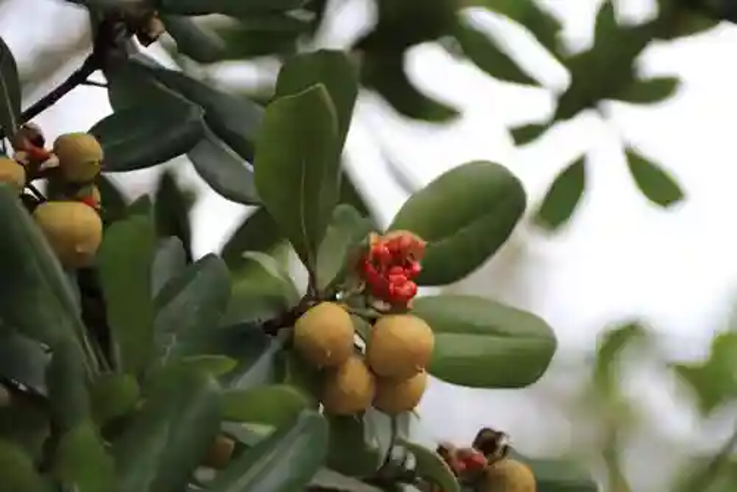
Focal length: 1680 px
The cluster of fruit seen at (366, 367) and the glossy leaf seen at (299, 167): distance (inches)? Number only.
1.6
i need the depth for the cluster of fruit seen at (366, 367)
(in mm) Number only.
320
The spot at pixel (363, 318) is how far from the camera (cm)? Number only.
32.7
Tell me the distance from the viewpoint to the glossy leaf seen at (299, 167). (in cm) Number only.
31.2
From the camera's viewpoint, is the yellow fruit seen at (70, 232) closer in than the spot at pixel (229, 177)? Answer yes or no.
Yes
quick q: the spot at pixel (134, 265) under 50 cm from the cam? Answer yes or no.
Yes
